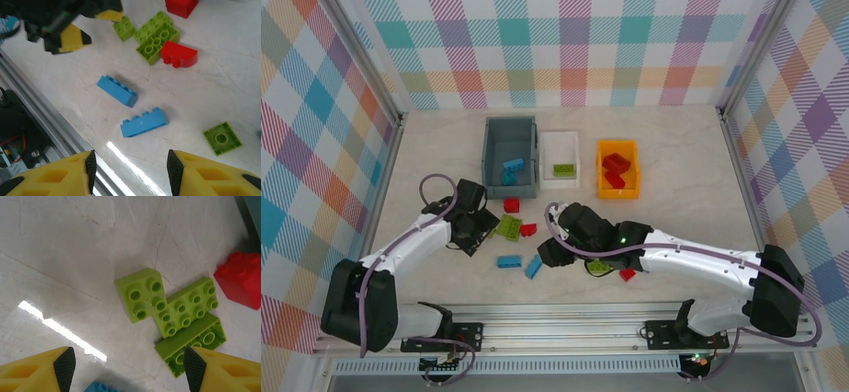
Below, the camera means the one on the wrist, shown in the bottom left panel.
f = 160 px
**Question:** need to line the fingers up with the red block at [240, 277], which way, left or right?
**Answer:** right

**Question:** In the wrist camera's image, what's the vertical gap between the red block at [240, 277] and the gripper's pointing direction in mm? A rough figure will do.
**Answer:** 27 millimetres up

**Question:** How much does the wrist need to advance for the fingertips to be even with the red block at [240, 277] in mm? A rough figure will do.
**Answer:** 55 millimetres

